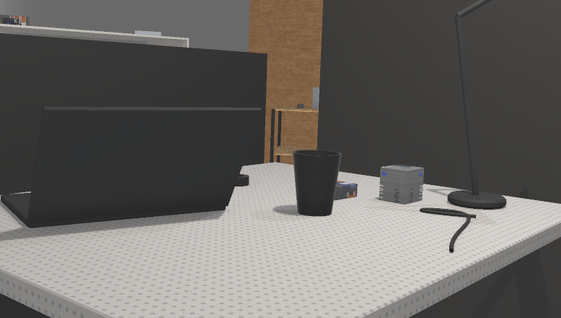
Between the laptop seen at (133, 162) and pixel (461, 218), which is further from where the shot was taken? pixel (461, 218)
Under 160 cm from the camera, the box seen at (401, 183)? yep
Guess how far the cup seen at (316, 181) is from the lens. 108.2 cm
